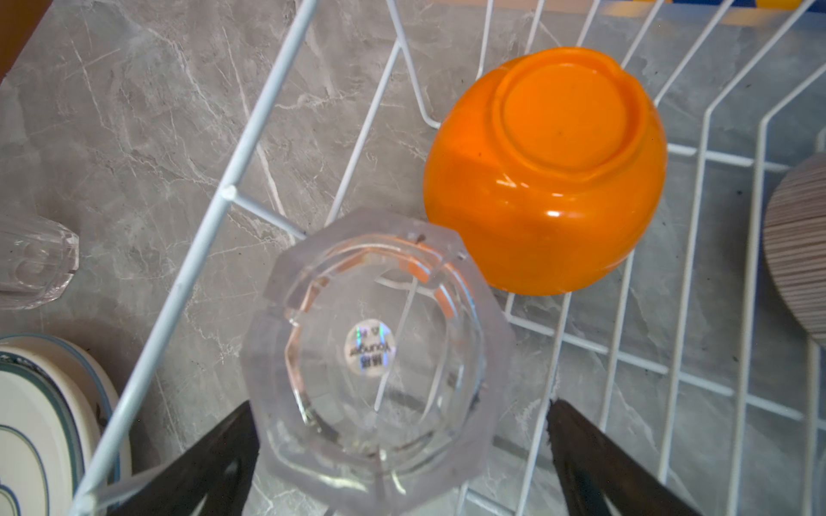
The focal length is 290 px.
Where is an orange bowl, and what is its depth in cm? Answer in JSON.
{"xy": [549, 156], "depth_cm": 11.0}
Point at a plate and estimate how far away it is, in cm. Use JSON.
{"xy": [99, 382], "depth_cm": 17.9}
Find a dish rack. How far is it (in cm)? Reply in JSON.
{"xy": [93, 497], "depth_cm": 7.3}
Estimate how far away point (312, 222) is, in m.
0.208
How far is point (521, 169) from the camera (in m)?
0.113
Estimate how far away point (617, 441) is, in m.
0.149
